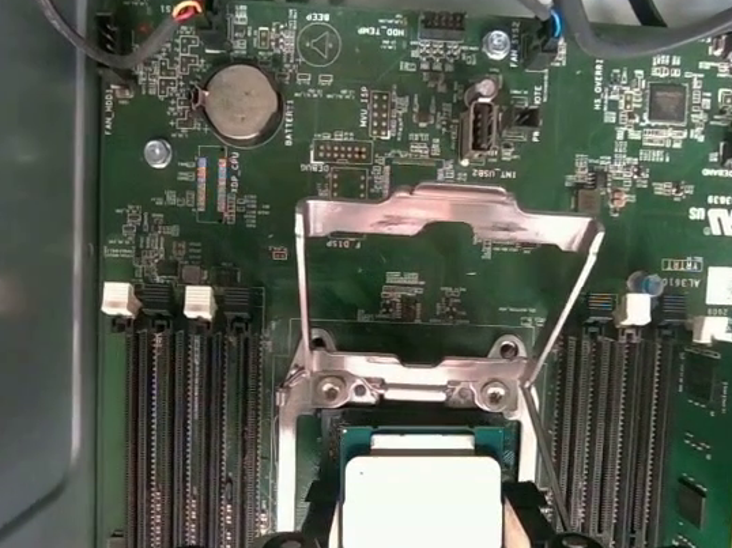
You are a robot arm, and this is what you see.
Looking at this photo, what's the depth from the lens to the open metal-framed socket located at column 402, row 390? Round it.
6 inches

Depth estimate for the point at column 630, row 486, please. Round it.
6 inches

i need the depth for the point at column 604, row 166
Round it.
6 inches

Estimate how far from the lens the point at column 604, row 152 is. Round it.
6 inches

